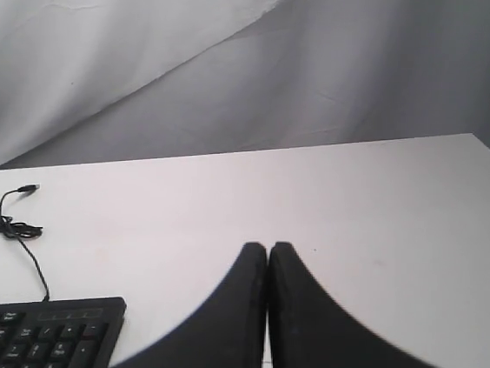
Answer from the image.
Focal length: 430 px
Is the keyboard at pixel (44, 347) left or right of the robot hand?
Answer:
left
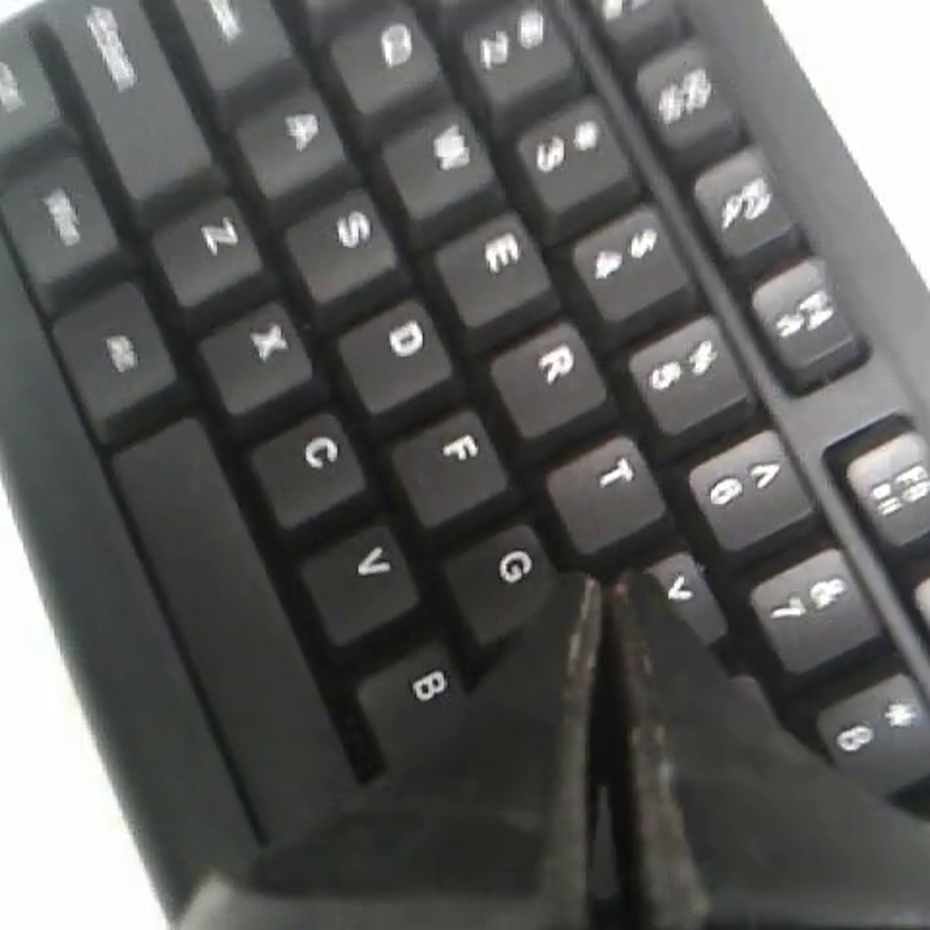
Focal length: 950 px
Is the key at pixel (119, 367) left or right of the robot hand?
Answer:
left
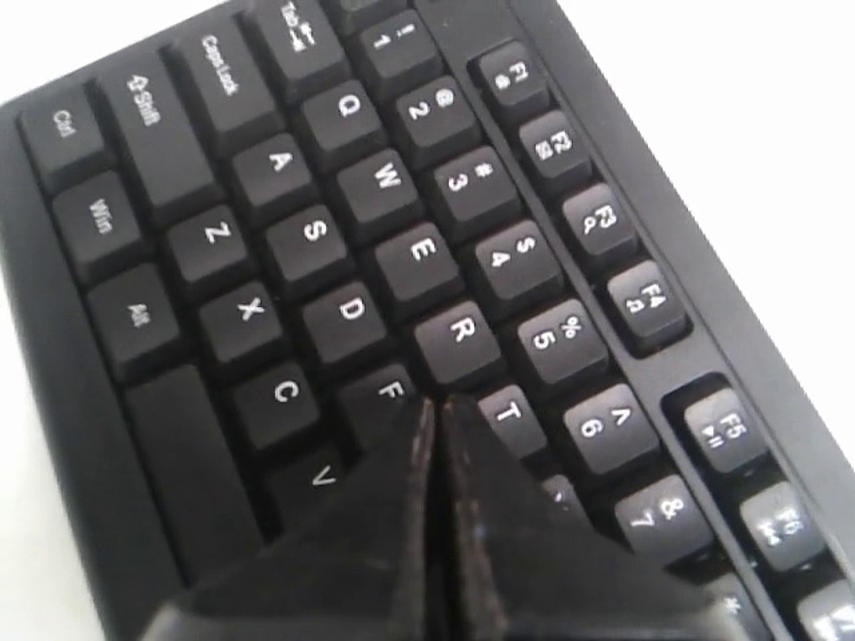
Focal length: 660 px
Is the key at pixel (203, 501) left or right of the robot hand?
Answer:
left
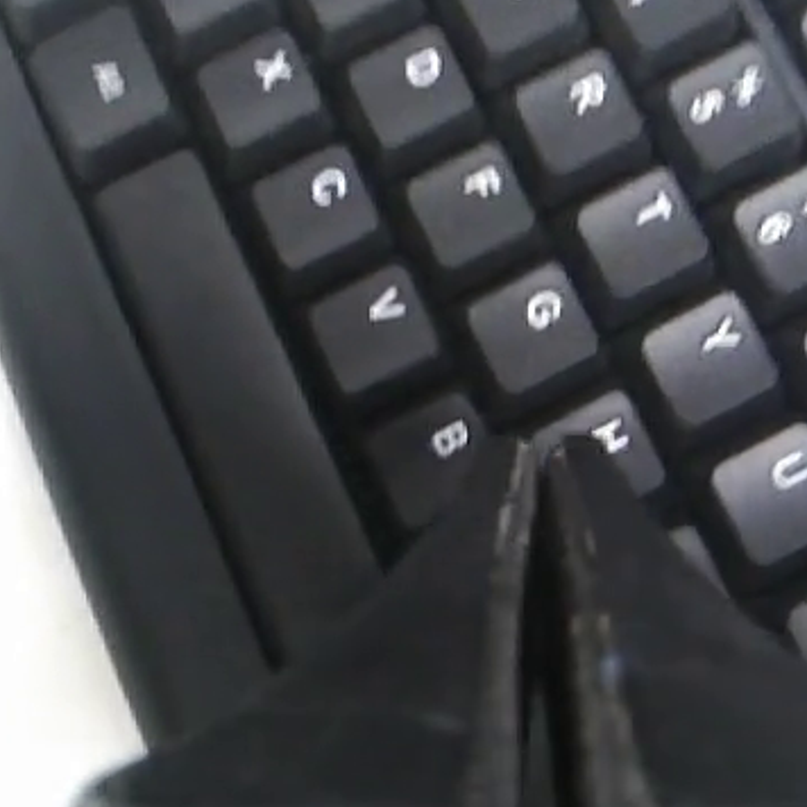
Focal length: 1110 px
Is the key at pixel (98, 82) left or right of the robot hand?
Answer:
left
